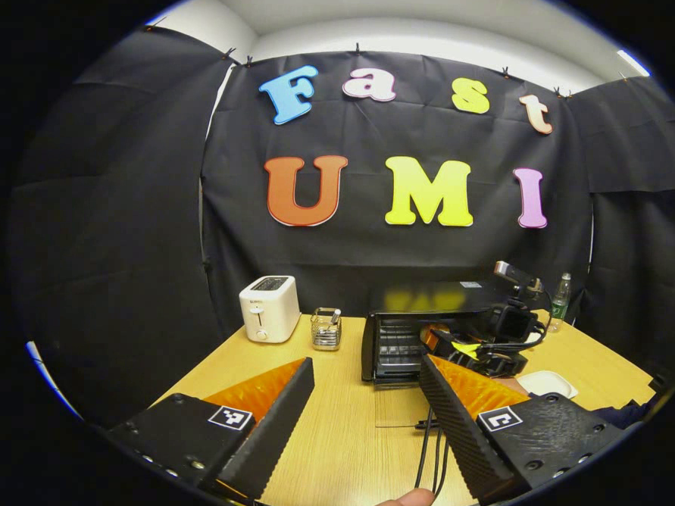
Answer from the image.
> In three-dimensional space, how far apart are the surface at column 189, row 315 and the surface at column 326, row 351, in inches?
Just about 21.7in.
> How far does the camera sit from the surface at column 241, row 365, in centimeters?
44.7cm from the camera.
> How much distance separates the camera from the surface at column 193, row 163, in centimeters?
Roughly 70.6cm from the viewpoint.
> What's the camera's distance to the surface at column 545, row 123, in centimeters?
It's 63.0cm away.
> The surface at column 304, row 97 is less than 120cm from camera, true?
Yes
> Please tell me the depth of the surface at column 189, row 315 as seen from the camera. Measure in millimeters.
It's 733mm away.
